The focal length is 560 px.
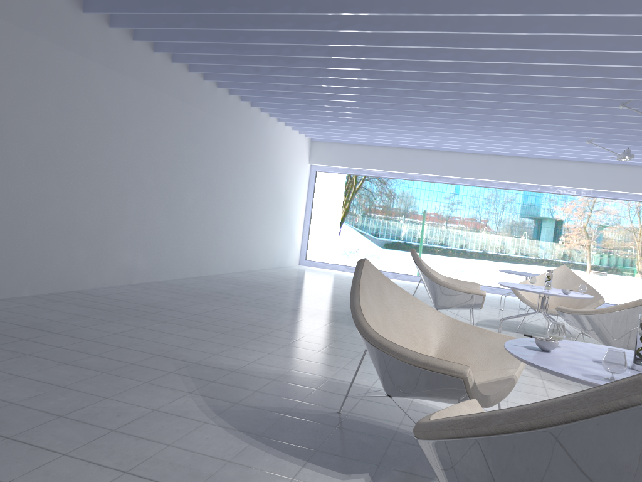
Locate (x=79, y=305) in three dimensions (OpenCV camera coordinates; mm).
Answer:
(-1950, 520, 4498)

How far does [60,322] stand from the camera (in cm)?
384

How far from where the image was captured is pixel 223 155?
7545 millimetres

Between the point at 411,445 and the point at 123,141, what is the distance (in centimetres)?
436

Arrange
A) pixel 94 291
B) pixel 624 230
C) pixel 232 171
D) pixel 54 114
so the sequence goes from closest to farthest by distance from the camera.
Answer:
1. pixel 54 114
2. pixel 94 291
3. pixel 232 171
4. pixel 624 230

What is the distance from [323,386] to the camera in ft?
10.1

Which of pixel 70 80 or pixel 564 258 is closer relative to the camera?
pixel 70 80

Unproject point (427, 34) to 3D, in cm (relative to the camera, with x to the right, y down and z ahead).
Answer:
(88, -172, 463)

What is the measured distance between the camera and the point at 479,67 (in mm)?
5178

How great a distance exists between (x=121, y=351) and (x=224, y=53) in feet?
11.2

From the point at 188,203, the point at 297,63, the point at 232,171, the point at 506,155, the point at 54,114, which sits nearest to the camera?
the point at 54,114

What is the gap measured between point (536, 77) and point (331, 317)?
9.98 feet

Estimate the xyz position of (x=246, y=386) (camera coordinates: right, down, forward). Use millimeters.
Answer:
(-390, 763, 2922)

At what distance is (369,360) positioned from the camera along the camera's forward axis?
382 centimetres

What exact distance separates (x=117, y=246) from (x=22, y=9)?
232 cm

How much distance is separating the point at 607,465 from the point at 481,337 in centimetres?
197

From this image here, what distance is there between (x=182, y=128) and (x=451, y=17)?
349 centimetres

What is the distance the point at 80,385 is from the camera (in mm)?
2633

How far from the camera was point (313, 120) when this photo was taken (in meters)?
8.62

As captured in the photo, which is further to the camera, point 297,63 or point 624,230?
point 624,230

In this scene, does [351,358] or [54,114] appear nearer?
[351,358]

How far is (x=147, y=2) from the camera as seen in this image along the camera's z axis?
15.2ft

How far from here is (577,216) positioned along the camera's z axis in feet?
36.3
